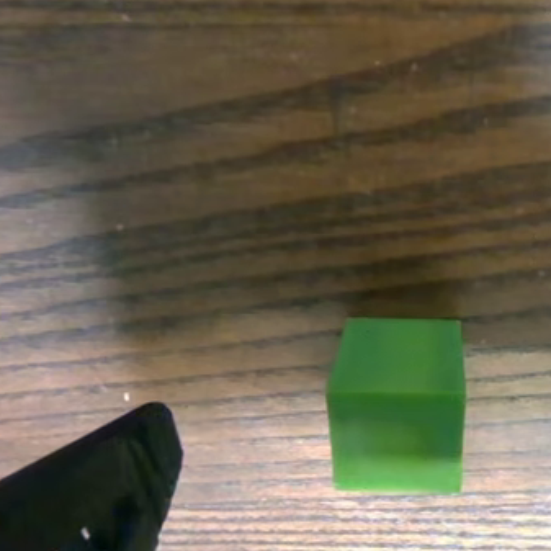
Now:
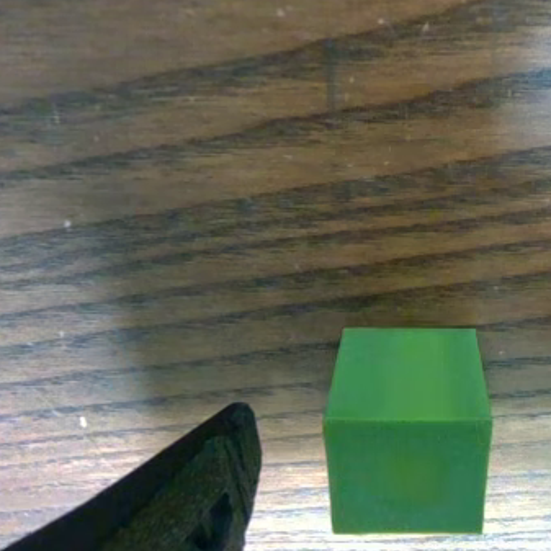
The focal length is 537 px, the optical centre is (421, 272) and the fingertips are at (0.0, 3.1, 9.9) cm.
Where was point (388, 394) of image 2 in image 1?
[380, 371]
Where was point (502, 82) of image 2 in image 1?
[479, 112]
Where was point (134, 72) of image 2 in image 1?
[178, 106]
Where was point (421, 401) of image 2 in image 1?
[409, 380]
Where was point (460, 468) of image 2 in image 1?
[440, 437]
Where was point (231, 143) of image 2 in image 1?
[254, 162]
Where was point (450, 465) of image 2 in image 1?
[431, 434]
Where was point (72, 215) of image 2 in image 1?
[124, 220]
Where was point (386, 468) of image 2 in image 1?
[378, 432]
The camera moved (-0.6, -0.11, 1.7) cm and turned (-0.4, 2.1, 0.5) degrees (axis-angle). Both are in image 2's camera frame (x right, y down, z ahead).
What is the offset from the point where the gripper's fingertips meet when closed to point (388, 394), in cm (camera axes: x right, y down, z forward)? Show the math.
Match in image 1: (380, 371)
Lens distortion: small
Without the rotation = (380, 371) rotated by (0.4, -2.1, -0.5) degrees = (361, 368)
Shift in x = 361 - 388 = -27 px
Pixels from centre = 361 - 421 = -60 px
Depth = (focal length · move right - pixels from centre · move ahead) / shift = (537 · (-0.6) - (-60) · 1.7) / (-27) = (-322.2 - (-102)) / (-27) = -220.2 / (-27) = 8.2 cm
Right of the camera = (x - centre x) · depth / focal length = (388 - 421) · 8.2 / 537 = -0.5 cm
Down from the camera = (y - centre y) · depth / focal length = (394 - 272) · 8.2 / 537 = 1.9 cm
From the fingertips = (right, down, depth) - fingertips = (-0.5, 1.9, 8.2) - (0.0, 3.1, 9.9) = (-0.5, -1.2, -1.7) cm
If I closed now, would that point be between the fingertips? no
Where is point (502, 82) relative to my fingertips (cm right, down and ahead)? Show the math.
Match in image 1: (479, 112)
Lens distortion: small
Without the rotation = (479, 112) rotated by (0.4, -2.1, -0.5) degrees = (458, 108)
Shift in x = 458 - 502 = -44 px
Pixels from centre = 458 - 421 = 37 px
Depth = (focal length · move right - pixels from centre · move ahead) / shift = (537 · (-0.6) - 37 · 1.7) / (-44) = (-322.2 - 62.9) / (-44) = -385.1 / (-44) = 8.8 cm
Right of the camera = (x - centre x) · depth / focal length = (502 - 421) · 8.8 / 537 = 1.3 cm
Down from the camera = (y - centre y) · depth / focal length = (82 - 272) · 8.8 / 537 = -3.1 cm
From the fingertips = (right, down, depth) - fingertips = (1.3, -3.1, 8.8) - (0.0, 3.1, 9.9) = (1.3, -6.2, -1.1) cm
If I closed now, would that point be between the fingertips? no
